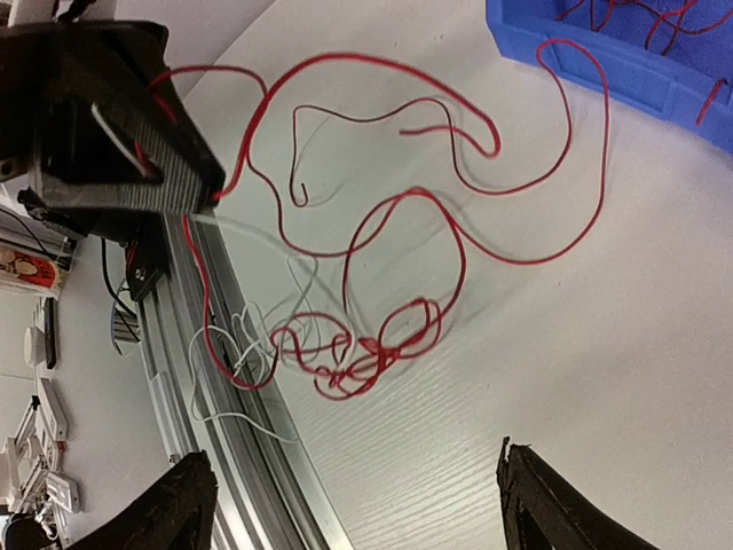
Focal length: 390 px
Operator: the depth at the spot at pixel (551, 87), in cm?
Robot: approx. 21.5 centimeters
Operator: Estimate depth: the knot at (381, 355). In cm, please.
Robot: approx. 23.8 centimeters
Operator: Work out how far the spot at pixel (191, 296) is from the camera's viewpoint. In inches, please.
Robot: approx. 13.6 inches
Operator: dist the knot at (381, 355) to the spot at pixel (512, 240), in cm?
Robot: approx. 10.4 centimeters
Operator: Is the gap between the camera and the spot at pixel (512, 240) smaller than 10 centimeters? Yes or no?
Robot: no
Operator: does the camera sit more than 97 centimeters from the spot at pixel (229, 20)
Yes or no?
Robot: no
